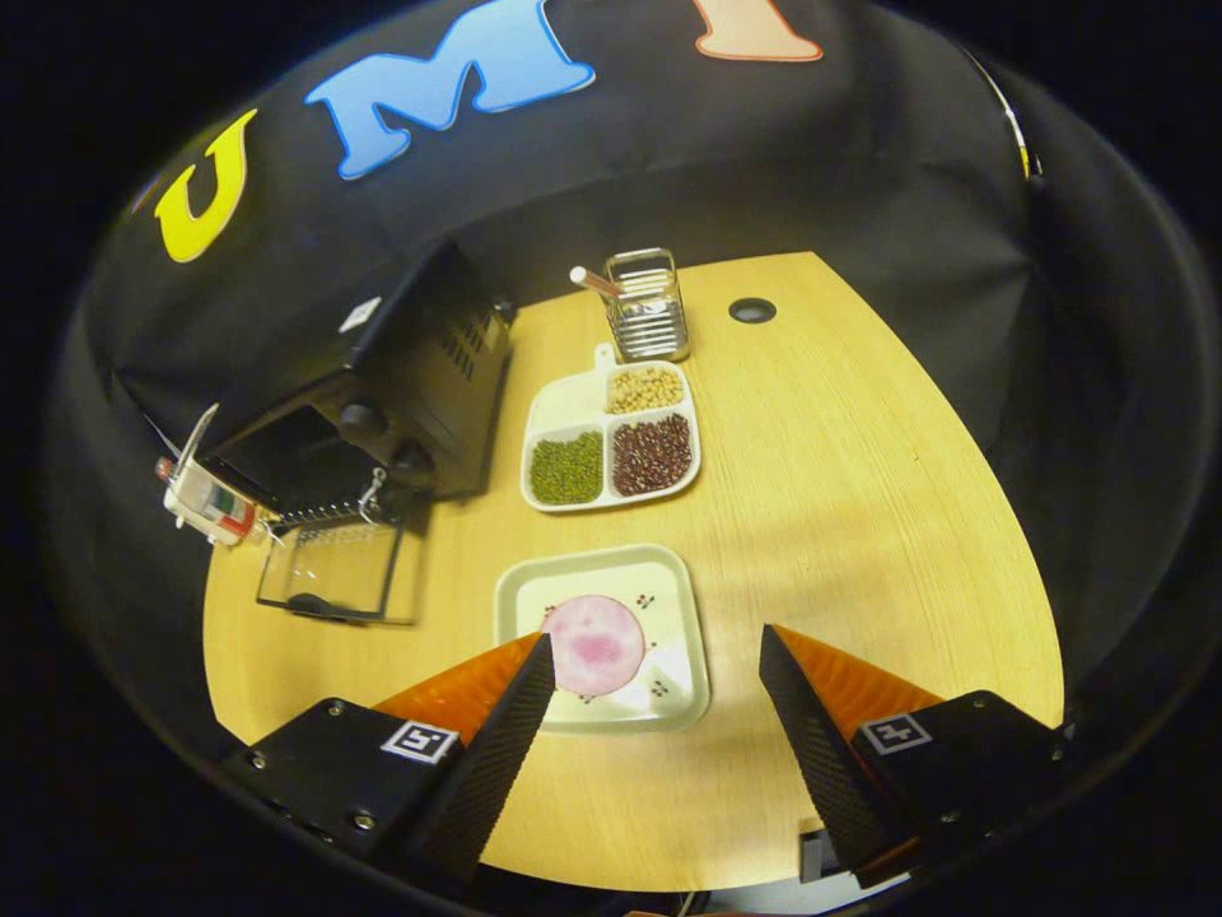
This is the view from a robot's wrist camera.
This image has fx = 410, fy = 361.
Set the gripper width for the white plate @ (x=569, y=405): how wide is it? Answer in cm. About 15.4 centimeters, judging by the image.
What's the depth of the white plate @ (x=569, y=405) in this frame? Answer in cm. Looks like 37.2 centimeters.
